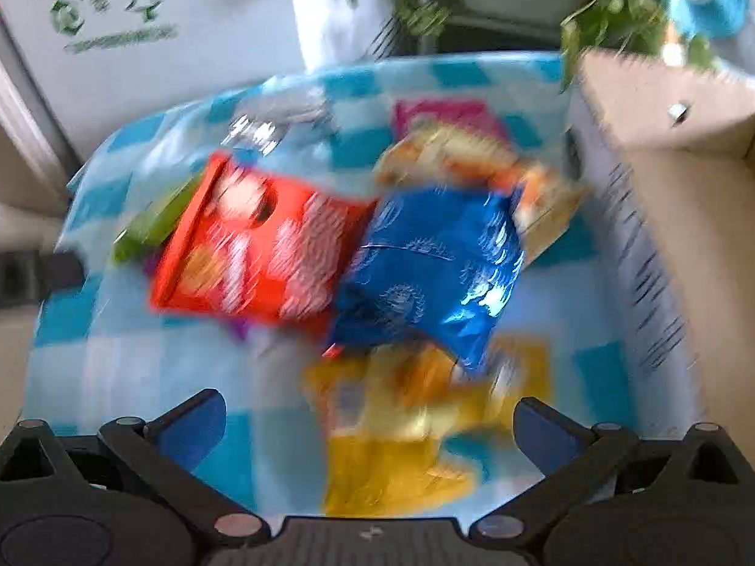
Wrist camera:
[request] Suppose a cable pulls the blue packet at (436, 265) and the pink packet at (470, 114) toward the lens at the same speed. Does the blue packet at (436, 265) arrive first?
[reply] yes
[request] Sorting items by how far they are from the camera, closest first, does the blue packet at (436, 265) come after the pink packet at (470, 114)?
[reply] no
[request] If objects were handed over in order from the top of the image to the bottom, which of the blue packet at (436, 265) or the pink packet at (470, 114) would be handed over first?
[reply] the pink packet
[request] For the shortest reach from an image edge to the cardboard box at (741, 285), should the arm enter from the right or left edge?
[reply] right
